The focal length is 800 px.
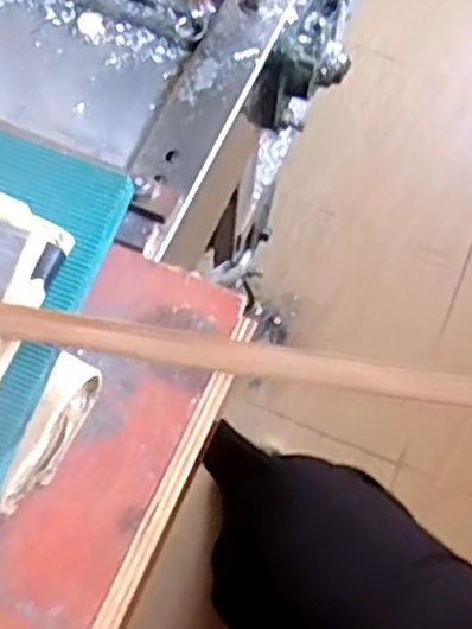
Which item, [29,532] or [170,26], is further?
[170,26]

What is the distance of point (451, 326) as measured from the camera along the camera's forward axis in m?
1.116

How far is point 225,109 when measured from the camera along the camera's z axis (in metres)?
0.464

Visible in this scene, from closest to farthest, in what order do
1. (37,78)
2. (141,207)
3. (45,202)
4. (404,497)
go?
(45,202)
(141,207)
(37,78)
(404,497)

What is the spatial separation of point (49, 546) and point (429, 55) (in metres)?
1.172

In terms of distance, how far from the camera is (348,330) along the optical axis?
111.2cm

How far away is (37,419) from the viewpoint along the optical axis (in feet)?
1.122

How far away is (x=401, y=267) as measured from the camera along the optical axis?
114.0 cm

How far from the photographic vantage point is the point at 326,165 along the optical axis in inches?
46.12

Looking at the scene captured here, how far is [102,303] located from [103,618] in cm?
14.6

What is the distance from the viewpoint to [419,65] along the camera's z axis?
4.285 ft

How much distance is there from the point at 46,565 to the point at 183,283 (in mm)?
147

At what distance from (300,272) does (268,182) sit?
1.217 feet

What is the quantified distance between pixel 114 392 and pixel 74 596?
92mm

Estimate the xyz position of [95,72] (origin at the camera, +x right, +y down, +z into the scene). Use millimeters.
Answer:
(-86, -147, 482)

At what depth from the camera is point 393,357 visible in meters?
1.112

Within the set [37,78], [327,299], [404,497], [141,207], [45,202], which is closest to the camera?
[45,202]

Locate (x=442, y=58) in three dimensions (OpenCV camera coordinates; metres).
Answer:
(0.347, -0.428, 1.319)

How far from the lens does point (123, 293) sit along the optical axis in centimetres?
40.2

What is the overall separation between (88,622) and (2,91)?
0.999ft

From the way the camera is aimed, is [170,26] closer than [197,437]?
No

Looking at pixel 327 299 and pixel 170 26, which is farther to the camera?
pixel 327 299

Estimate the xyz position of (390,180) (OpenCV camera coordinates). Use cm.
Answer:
(23.5, -20.3, 120.1)
